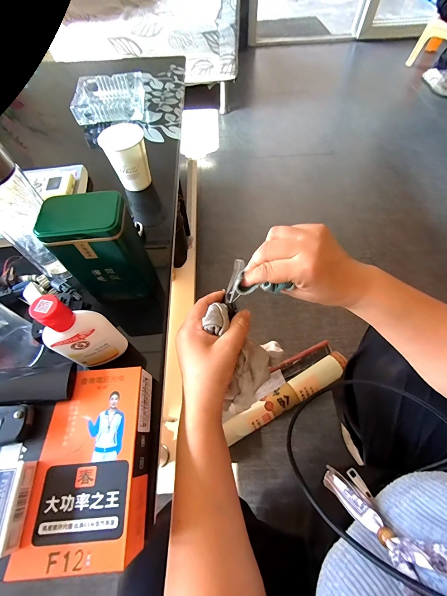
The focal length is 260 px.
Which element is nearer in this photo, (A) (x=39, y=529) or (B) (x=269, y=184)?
(A) (x=39, y=529)

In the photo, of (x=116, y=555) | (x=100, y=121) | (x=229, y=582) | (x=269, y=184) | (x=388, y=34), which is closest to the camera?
(x=116, y=555)

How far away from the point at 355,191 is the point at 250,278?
1.033 metres

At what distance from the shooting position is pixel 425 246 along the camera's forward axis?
919 mm

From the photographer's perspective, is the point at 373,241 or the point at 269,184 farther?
the point at 269,184

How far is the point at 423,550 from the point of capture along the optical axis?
7.54 inches

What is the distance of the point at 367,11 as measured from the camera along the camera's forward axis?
1.683 metres

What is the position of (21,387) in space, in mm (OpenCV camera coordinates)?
(-196, 87, 256)

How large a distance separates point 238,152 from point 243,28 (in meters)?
1.147

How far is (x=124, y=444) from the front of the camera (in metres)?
0.241

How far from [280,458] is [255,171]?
1.084 m

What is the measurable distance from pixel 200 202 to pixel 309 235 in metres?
0.855

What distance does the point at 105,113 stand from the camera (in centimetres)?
58.2

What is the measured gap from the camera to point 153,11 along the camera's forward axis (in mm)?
1204

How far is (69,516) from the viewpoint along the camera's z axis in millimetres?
216

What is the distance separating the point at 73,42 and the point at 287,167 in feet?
3.559

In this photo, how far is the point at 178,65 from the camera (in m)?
0.742

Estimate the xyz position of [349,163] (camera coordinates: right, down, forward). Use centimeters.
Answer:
(55.8, -59.2, 116.6)

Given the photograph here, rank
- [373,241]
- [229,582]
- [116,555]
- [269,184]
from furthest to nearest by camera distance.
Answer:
[269,184] → [373,241] → [229,582] → [116,555]

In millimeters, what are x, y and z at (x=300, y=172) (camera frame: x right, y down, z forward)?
(334, -542, 1145)

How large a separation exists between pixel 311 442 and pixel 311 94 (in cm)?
164.9

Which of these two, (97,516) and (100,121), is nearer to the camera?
(97,516)

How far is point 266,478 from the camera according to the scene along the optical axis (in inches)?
24.18
